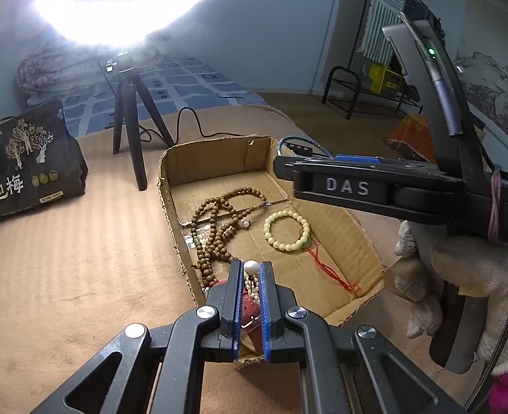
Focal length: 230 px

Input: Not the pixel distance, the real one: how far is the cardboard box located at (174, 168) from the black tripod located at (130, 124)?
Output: 9.5cm
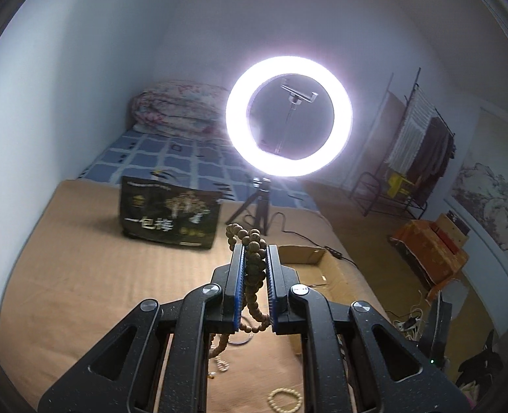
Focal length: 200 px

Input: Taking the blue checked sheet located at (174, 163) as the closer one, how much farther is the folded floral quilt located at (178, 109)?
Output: 15.4cm
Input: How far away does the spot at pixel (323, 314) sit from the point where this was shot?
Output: 6.4cm
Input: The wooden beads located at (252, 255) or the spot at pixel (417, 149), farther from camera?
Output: the spot at pixel (417, 149)
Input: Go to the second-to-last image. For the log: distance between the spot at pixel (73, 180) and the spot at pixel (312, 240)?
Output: 34.9cm
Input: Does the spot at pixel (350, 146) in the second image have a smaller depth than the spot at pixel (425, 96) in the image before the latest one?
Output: no
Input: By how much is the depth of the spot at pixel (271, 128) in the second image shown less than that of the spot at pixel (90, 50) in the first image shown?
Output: 20.8cm
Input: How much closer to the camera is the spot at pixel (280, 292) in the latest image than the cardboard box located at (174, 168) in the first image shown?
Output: 21.4cm
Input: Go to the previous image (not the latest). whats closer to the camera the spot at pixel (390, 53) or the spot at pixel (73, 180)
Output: the spot at pixel (73, 180)
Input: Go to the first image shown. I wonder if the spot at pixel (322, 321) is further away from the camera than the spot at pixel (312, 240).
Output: no
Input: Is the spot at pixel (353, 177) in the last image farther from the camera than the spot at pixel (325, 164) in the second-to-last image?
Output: yes
